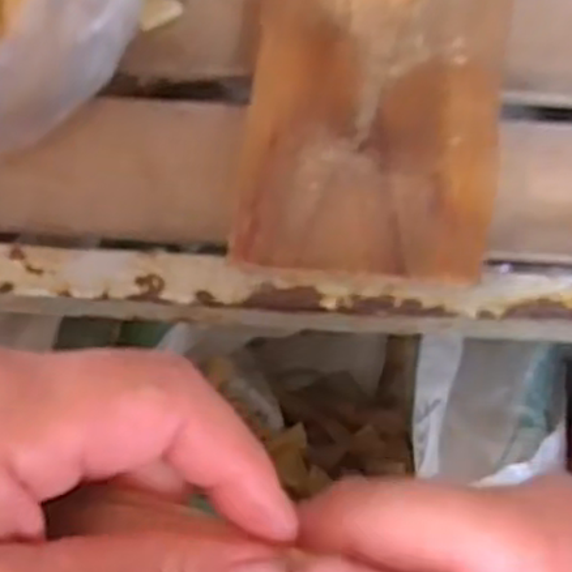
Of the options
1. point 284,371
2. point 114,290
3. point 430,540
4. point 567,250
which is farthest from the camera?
point 284,371

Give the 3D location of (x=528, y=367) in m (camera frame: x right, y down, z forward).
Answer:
(0.122, 0.043, 0.461)

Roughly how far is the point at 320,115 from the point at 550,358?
188 mm

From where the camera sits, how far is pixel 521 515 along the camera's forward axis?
0.172 m

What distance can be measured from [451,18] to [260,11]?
0.078m

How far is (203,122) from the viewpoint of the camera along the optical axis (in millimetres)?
373

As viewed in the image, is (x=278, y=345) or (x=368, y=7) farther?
(x=278, y=345)

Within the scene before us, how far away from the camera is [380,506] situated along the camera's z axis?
17.8cm

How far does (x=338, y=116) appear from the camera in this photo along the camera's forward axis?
0.376 m

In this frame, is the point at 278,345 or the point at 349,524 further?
the point at 278,345

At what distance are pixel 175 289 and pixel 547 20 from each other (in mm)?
193

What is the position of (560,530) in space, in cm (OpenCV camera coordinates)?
(5.2, 4.7, 16.9)

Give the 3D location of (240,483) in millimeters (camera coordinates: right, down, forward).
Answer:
(-9, 38, 167)

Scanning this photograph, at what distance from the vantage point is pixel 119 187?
36.8 centimetres

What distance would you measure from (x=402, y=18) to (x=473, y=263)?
10.5 cm

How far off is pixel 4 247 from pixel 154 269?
0.202 feet

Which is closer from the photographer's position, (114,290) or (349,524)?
(349,524)

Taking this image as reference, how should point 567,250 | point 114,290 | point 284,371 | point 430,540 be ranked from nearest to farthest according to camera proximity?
point 430,540, point 114,290, point 567,250, point 284,371

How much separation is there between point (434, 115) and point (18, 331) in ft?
0.789

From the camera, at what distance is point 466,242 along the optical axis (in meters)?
0.366

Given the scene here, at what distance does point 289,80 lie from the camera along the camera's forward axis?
1.235 feet

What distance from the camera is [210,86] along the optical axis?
1.235ft

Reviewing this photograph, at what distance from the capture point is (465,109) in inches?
15.08
